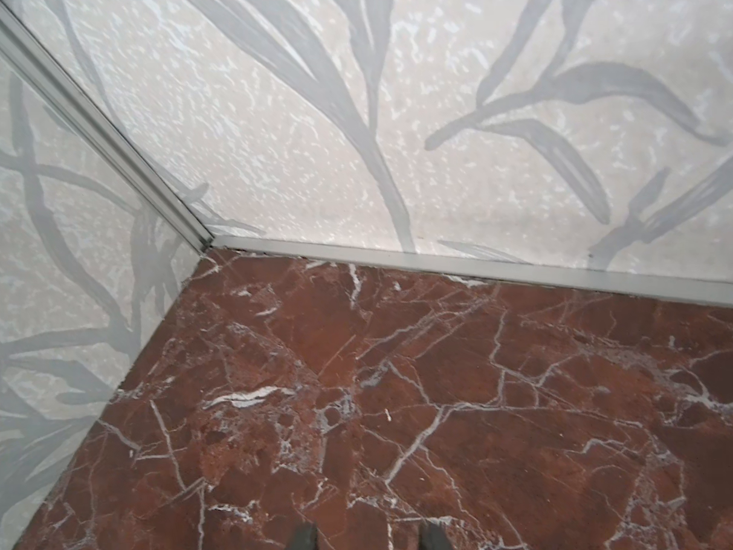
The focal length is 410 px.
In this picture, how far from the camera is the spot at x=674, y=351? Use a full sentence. Seen from the camera, the spot at x=674, y=351 lies at a depth of 32.2 cm.
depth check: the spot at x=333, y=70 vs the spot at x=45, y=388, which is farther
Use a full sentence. Of the spot at x=333, y=70 and the spot at x=45, y=388, the one with the larger depth is the spot at x=45, y=388.
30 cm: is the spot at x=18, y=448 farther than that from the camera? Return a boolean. True
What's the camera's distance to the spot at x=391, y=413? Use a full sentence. In this image, the depth of the spot at x=391, y=413 is roughly 38.1 cm.
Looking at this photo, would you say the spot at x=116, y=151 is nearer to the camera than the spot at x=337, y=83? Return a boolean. False
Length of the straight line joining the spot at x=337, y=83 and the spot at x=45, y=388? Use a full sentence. The distance separating the spot at x=337, y=83 and the spot at x=45, y=388 is roughly 54.2 cm.
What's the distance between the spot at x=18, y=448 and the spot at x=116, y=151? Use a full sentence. The estimated distance from the spot at x=116, y=151 to the spot at x=18, y=448 is 39.7 cm.
